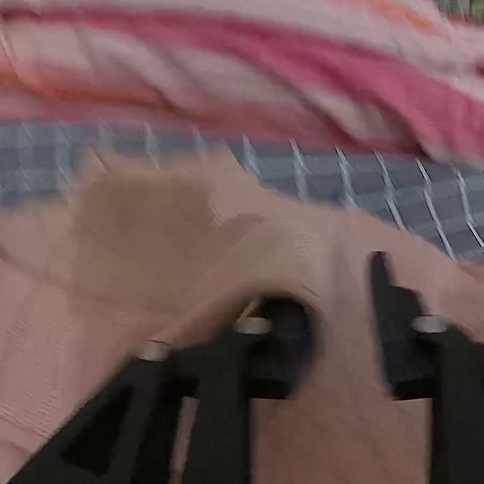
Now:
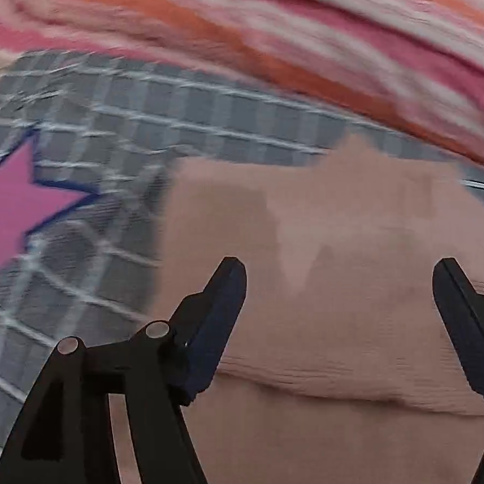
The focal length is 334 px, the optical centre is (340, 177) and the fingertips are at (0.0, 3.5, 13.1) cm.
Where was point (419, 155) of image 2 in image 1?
[186, 148]
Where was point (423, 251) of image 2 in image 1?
[195, 265]
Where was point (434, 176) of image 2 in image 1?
[199, 168]
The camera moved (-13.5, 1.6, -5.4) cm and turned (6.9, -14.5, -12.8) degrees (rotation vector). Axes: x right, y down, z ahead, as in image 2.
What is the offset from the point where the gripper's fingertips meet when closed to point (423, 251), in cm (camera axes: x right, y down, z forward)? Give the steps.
Match in image 1: (195, 265)
Lens distortion: too large to triangulate
Depth by eye ≈ 26.7 cm
Right of the camera ≈ 6.9 cm
Down from the camera ≈ 6.2 cm
From the fingertips = (right, down, depth) - fingertips = (6.9, 6.2, 26.7) - (0.0, 3.5, 13.1) = (6.9, 2.7, 13.6) cm
Would closing now pinch that exact spot? no
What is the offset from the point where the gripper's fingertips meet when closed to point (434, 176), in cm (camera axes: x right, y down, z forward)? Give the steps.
Match in image 1: (199, 168)
Lens distortion: small
With the camera's turn undone = (199, 168) rotated by (-6.9, 14.5, 12.8) degrees = (291, 188)
Shift in x = 291 - 434 = -143 px
Pixels from centre = 291 - 340 = -49 px
Depth = (focal length · move right - pixels from centre · move ahead) / shift = (334 · (-13.5) - (-49) · (-5.4)) / (-143) = (-4509 - 264.6) / (-143) = -4773.6 / (-143) = 33.4 cm
Right of the camera ≈ 9.7 cm
Down from the camera ≈ -0.1 cm
From the fingertips = (right, down, depth) - fingertips = (9.7, -0.1, 33.4) - (0.0, 3.5, 13.1) = (9.7, -3.6, 20.3) cm
Would closing now pinch that exact spot? no
